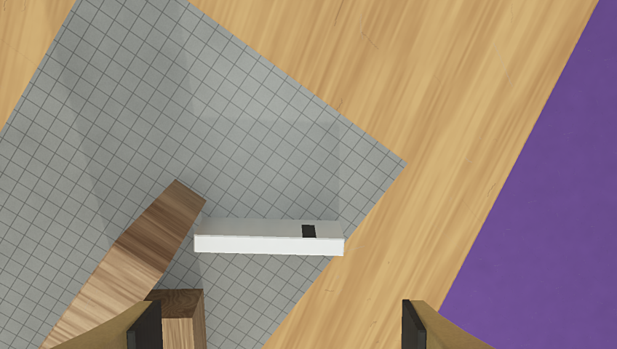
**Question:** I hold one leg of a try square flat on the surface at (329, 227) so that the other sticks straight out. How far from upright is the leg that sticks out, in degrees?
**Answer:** 90°

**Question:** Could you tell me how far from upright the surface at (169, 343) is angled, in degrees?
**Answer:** 90°

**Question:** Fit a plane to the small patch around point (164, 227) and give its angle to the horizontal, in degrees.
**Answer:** 90°

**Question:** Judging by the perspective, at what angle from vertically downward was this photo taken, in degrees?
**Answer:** 15°

